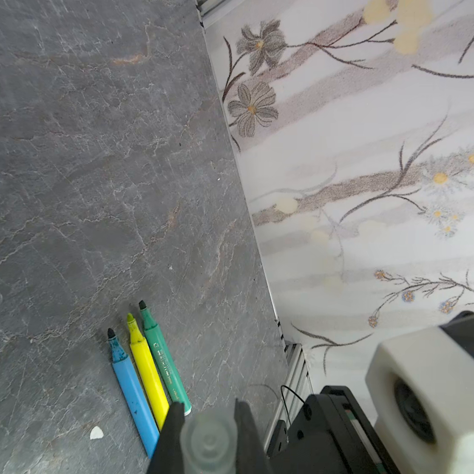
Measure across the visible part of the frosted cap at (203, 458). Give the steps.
Real size: about 1.3 cm
Opposite edges: (182, 458), (236, 458)
Size in the image = 236 - 182 = 54 px
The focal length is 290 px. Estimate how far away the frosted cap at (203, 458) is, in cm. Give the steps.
Distance = focal length * real size / size in the image = 290 * 1.3 / 54 = 7.0 cm
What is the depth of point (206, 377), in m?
0.354
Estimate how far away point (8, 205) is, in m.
0.194
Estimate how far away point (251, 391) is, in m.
0.447
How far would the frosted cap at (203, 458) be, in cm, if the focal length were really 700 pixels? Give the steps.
Distance = focal length * real size / size in the image = 700 * 1.3 / 54 = 16.9 cm
